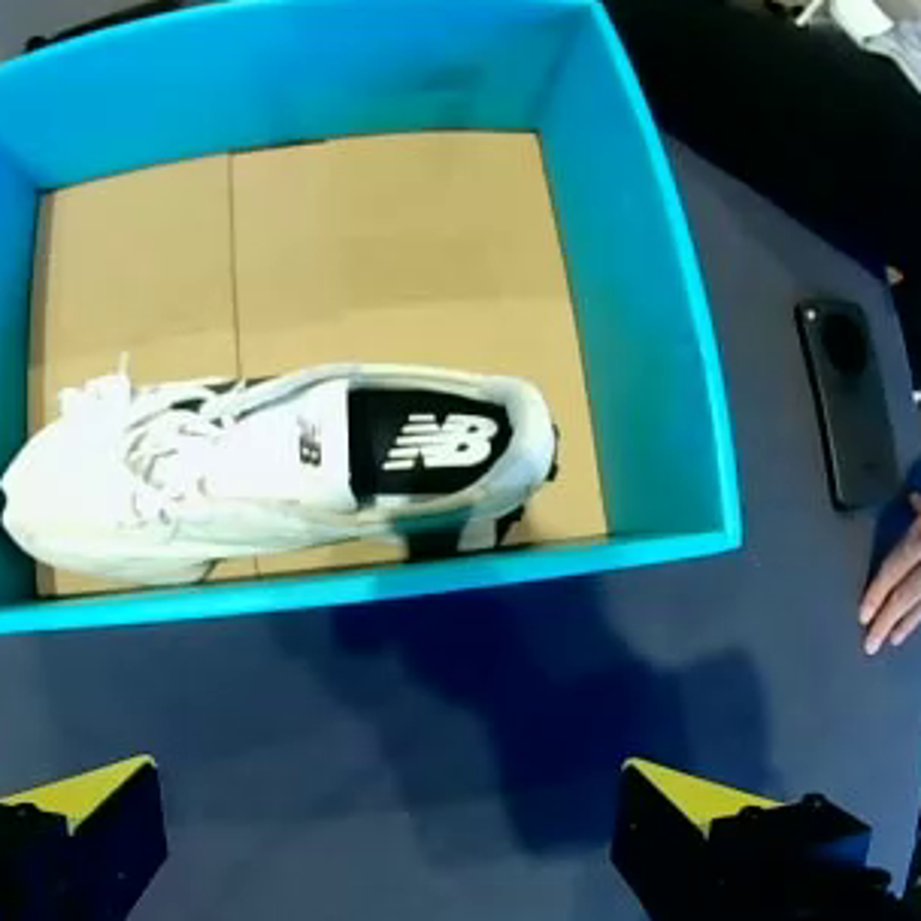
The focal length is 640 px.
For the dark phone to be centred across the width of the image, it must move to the left.
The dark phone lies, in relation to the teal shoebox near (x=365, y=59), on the right side of it in the image.
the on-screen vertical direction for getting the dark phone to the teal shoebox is up
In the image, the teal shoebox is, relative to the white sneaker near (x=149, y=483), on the right.
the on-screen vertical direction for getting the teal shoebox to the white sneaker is down
